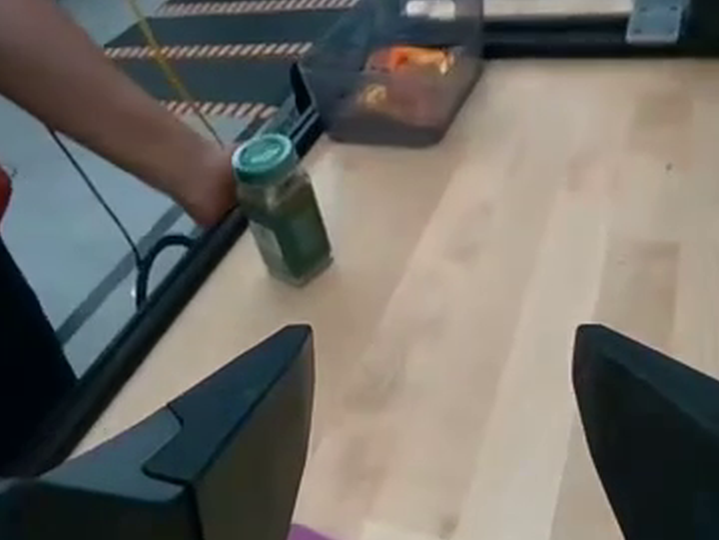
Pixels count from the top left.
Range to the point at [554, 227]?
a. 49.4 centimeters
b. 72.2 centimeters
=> a
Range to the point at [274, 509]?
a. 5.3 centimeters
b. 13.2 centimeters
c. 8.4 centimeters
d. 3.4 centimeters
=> c
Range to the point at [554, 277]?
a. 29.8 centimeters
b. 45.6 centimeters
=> b
